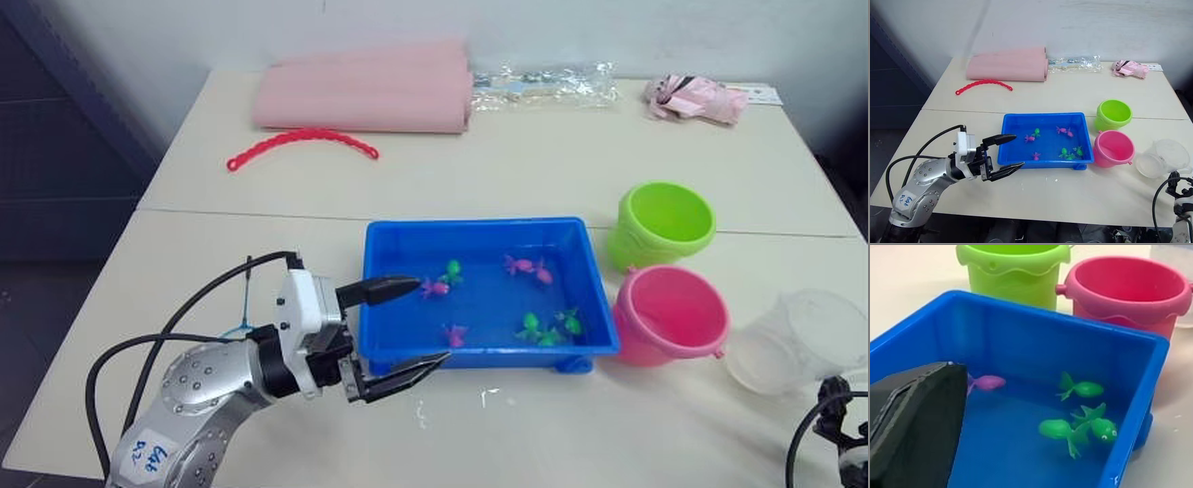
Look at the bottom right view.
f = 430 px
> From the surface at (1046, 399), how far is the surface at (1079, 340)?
0.058 m.
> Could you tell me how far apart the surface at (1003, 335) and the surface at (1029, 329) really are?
0.026 m.
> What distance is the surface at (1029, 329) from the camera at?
0.342 m.
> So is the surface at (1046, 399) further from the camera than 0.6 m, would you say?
No.
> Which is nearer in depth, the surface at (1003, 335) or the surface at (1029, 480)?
The surface at (1029, 480).
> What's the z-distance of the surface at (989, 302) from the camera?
0.350 m.
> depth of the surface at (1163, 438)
0.334 m.
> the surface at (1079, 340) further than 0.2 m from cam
Yes.
